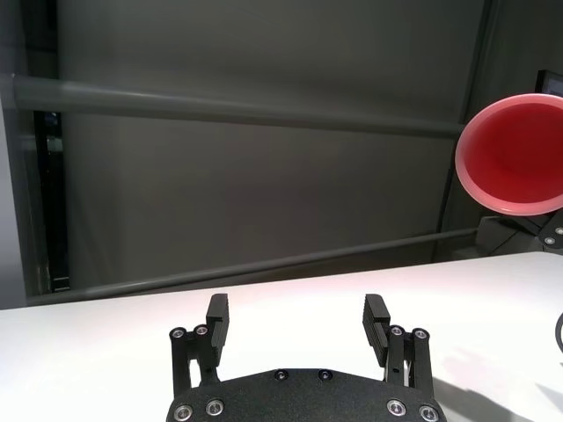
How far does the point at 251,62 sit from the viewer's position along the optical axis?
2.813 ft

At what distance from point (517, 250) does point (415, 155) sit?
44.8 centimetres

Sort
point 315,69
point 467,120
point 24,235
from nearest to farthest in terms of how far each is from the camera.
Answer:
point 24,235 → point 315,69 → point 467,120

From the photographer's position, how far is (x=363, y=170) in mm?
1142

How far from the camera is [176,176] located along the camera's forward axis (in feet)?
2.74

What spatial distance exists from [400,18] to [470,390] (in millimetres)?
1069

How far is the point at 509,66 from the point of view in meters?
1.38

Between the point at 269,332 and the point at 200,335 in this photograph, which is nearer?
the point at 200,335

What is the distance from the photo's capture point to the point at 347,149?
1.08m

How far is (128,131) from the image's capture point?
757 millimetres

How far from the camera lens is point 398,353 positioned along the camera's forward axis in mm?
132

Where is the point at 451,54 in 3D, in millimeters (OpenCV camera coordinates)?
(607, -546, 1198)

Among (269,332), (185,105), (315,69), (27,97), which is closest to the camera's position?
(269,332)

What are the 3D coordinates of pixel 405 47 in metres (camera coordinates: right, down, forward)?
(0.405, -0.520, 1.088)

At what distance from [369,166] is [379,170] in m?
0.05

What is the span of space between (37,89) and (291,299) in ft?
1.50

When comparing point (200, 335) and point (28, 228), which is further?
point (28, 228)

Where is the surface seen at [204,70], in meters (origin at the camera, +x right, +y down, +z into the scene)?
(-0.174, -0.328, 0.806)

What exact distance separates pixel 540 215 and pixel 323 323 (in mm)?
245

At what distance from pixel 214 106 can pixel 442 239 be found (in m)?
0.91

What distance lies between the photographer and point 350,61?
1001 millimetres

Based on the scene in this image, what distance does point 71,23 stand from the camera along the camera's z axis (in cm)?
67.8

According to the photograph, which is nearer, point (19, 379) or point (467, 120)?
point (19, 379)
